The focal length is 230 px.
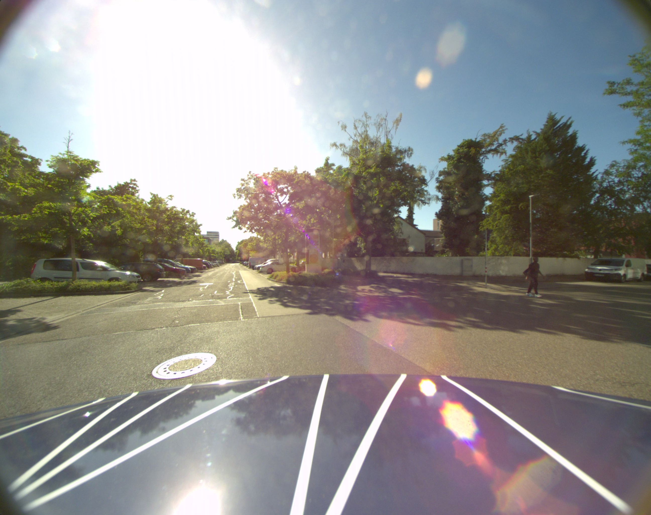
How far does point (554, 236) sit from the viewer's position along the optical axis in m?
22.0

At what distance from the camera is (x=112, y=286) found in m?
10.8

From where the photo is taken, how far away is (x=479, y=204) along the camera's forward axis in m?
19.0

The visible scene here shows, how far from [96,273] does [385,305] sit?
47.9 feet

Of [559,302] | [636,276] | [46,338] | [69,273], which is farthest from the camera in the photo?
[636,276]

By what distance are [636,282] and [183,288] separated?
34.3m

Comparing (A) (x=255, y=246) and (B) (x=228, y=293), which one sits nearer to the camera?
(B) (x=228, y=293)

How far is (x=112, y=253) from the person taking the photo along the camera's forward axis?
3076cm

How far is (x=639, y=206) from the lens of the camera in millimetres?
22260

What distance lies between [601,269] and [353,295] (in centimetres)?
2091

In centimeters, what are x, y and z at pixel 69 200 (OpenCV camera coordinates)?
(-1020, -238, 906)

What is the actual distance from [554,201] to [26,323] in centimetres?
3340

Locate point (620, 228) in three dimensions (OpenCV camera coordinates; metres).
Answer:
(29.34, -3.18, 22.86)

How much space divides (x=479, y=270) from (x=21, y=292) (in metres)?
27.1

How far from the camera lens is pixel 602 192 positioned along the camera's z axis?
24.3 m

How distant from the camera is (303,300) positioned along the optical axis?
9.38 metres

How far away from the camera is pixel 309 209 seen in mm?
14506

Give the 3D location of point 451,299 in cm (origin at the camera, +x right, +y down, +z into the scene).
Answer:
(535, 170, 979)

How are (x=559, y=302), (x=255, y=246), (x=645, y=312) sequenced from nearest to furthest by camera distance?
1. (x=645, y=312)
2. (x=559, y=302)
3. (x=255, y=246)

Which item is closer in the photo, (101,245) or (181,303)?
(181,303)

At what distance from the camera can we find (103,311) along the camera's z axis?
7.65 m

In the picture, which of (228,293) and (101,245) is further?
(101,245)

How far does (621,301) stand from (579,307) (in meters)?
3.43
